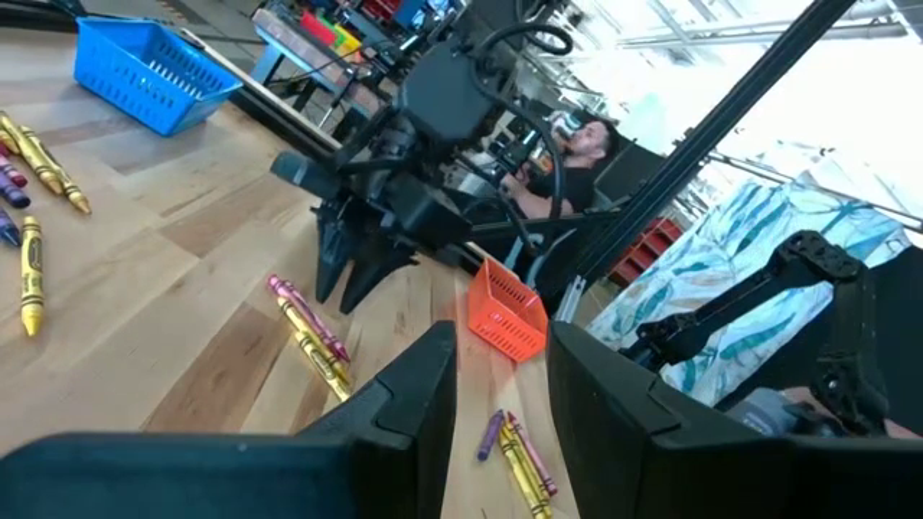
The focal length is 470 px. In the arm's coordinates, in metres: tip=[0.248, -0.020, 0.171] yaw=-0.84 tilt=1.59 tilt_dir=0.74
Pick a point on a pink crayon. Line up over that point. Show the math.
Pink crayon: at (514, 423)
Where the gripper would land: below the picture
Gap right in the picture ≈ 0.191 m
Gap up in the picture ≈ 0.307 m
Picture right, in the arm's axes = (cos(yaw), sin(yaw)) = (cos(-0.84), sin(-0.84)) = (0.667, -0.745)
Picture up, in the arm's axes = (-sin(yaw), cos(yaw)) = (0.745, 0.667)
Move = gap right × picture right + gap up × picture up = 0.191 × (0.667, -0.745) + 0.307 × (0.745, 0.667) = (0.356, 0.062) m
Target = tip + move = (0.248, -0.020) + (0.356, 0.062) = (0.604, 0.042) m
Length of the move = √(0.356² + 0.062²) = 0.361 m
Lined up before moving (within 0.02 m)? 0.361 ≥ 0.02, so no
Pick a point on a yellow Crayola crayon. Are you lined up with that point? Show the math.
Yellow Crayola crayon: at (312, 351)
Where the gripper would land: below the picture
Gap right in the picture ≈ -0.024 m
Gap up in the picture ≈ 0.231 m
Picture right, in the arm's axes = (cos(yaw), sin(yaw)) = (cos(-0.84), sin(-0.84)) = (0.667, -0.745)
Picture up, in the arm's axes = (-sin(yaw), cos(yaw)) = (0.745, 0.667)
Move = gap right × picture right + gap up × picture up = -0.024 × (0.667, -0.745) + 0.231 × (0.745, 0.667) = (0.156, 0.172) m
Target = tip + move = (0.248, -0.020) + (0.156, 0.172) = (0.404, 0.152) m
Length of the move = √(0.156² + 0.172²) = 0.232 m
Lined up (within 0.02 m)? 0.232 ≥ 0.02, so no
